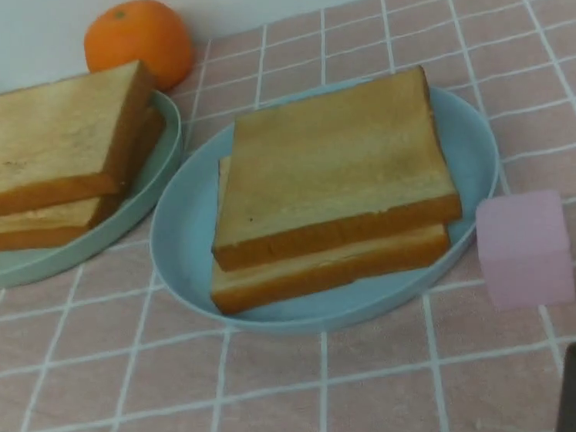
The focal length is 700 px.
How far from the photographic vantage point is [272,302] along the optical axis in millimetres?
381

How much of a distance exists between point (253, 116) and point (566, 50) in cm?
21.8

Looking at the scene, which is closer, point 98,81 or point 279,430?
point 279,430

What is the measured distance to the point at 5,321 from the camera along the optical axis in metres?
0.446

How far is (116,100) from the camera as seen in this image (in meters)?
0.504

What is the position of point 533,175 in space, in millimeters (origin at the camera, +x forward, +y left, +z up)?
(395, -140, 23)

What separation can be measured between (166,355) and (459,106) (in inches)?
8.85

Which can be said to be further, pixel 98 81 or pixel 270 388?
pixel 98 81

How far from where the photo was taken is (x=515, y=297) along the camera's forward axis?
0.327 m

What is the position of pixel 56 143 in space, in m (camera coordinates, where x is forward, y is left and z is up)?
(0.488, 0.158, 0.050)

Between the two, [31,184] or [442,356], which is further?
[31,184]

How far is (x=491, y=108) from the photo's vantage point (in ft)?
1.477

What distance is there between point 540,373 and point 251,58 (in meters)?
0.378

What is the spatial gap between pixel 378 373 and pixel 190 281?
0.433 ft

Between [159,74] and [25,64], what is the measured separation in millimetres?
160

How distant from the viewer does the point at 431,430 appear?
0.304 metres

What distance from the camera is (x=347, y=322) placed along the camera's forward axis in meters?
0.351

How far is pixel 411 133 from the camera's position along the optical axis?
39.0cm

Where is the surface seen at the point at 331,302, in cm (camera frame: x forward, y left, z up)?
(37.1, -2.3, -4.6)

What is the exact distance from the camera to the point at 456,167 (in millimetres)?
411

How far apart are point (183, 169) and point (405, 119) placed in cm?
14.8
